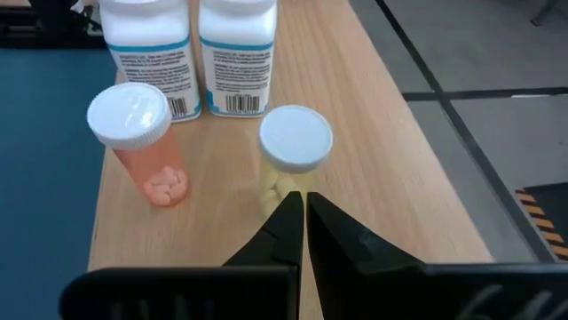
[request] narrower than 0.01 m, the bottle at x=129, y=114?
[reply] no
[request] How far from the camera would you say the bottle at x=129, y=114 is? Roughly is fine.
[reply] 10 cm
